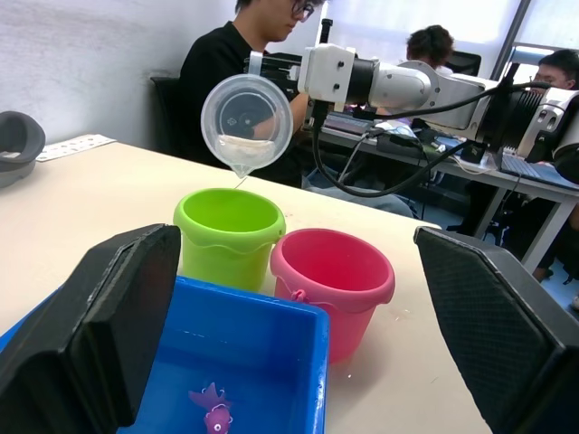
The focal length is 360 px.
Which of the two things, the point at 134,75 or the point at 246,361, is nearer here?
the point at 246,361

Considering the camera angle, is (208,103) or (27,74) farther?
(27,74)

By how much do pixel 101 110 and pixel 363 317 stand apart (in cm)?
76.8

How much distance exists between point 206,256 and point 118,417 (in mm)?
267

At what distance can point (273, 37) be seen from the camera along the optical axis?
99.6 centimetres

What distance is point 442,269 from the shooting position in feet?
0.284

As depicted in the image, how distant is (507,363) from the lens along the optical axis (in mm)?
64

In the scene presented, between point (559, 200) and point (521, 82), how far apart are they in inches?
37.82

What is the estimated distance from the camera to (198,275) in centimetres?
35.0

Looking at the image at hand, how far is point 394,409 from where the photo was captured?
0.949 ft

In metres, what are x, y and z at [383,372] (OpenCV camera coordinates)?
(0.089, 0.142, 0.322)

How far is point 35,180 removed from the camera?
1.799 feet

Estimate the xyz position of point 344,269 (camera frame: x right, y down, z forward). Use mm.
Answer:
(60, 54, 360)

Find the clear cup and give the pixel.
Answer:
(246,122)

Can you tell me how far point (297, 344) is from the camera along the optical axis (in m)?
0.268

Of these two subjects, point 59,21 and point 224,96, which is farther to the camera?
point 59,21

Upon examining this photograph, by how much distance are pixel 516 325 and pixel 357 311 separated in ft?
0.728

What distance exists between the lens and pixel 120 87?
2.741ft
